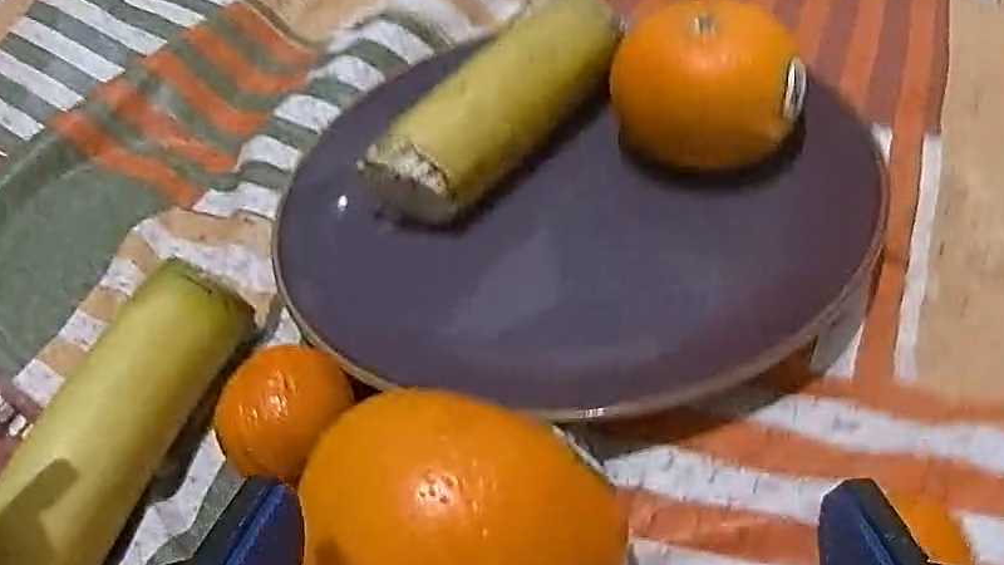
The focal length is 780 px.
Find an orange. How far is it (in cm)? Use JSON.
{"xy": [705, 80], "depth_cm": 22.5}
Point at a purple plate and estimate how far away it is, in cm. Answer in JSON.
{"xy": [580, 279], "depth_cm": 22.7}
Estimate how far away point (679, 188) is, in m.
0.248
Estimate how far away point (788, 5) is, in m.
0.316
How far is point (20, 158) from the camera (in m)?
0.276
